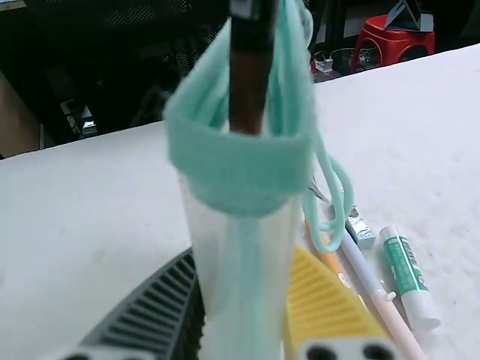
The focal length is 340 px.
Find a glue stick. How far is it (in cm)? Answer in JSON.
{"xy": [422, 314], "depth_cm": 22.8}
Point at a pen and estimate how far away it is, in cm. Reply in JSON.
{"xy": [402, 335], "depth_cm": 23.0}
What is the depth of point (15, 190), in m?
0.384
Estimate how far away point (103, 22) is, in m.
0.458
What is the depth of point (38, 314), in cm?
26.6
